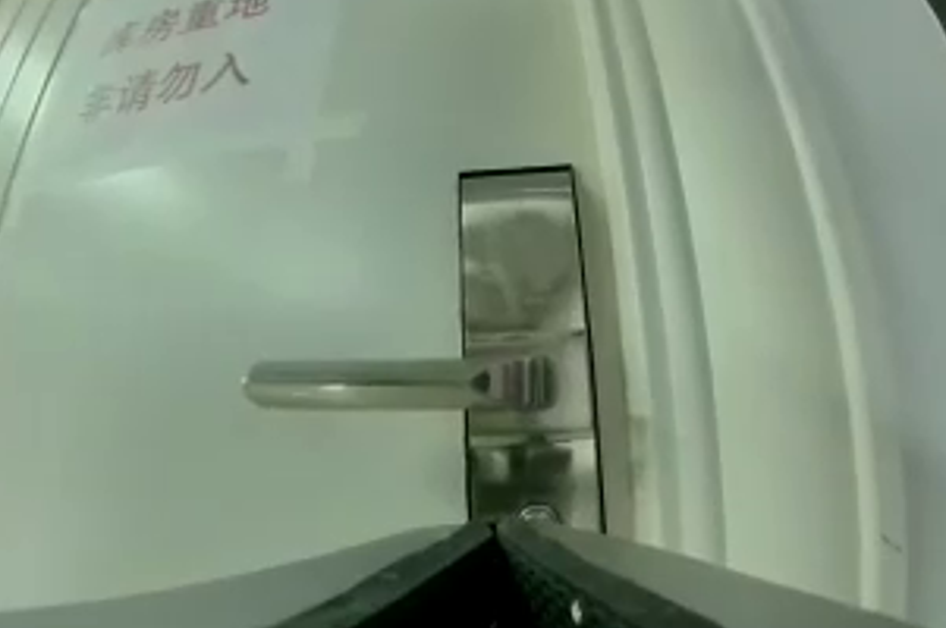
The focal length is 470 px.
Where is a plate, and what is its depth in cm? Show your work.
Location: (523, 324)
Edges: (468, 353), (590, 347)
Size in pixels = √((590 - 468)² + (353 - 347)²) = 122 px
Physical size ≈ 6.2 cm
Depth = focal length × physical size / size in pixels = 470 × 6.2 / 122 = 23.9 cm
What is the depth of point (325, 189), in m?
0.282
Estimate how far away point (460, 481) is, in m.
0.230
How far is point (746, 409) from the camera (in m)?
0.187
